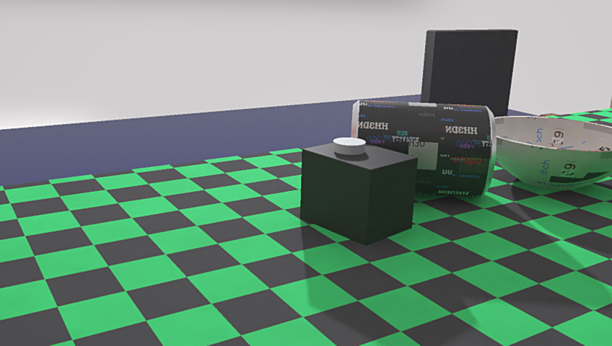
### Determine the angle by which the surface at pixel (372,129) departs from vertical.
34°

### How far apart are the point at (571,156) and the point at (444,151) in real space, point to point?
4 inches

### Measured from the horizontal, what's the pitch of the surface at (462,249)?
0°

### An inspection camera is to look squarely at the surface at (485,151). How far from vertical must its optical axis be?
76°

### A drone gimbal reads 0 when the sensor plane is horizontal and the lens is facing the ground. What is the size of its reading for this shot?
73°

